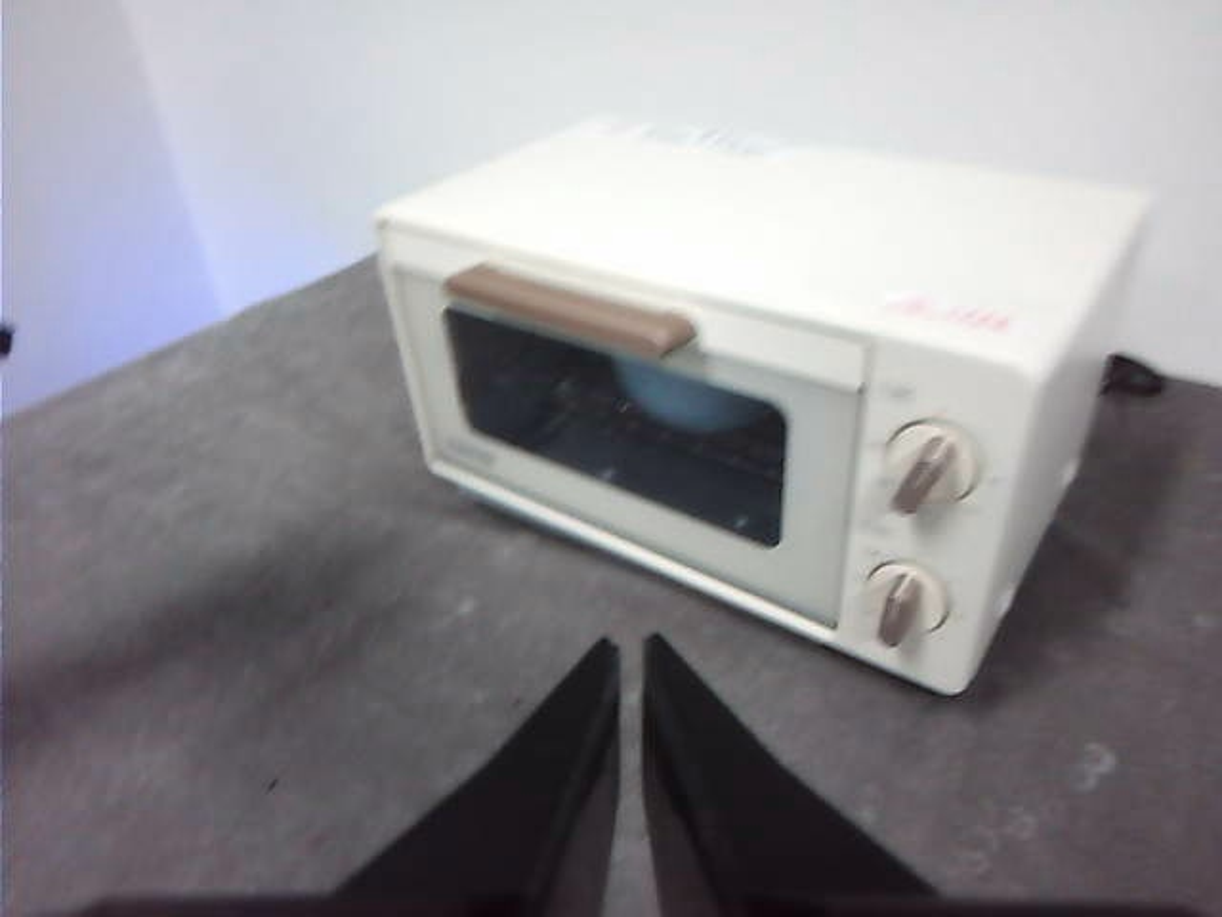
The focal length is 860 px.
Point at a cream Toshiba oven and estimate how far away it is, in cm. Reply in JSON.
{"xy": [787, 377], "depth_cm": 37.3}
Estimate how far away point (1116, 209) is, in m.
0.426
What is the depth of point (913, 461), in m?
0.351
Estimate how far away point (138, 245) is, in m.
1.199
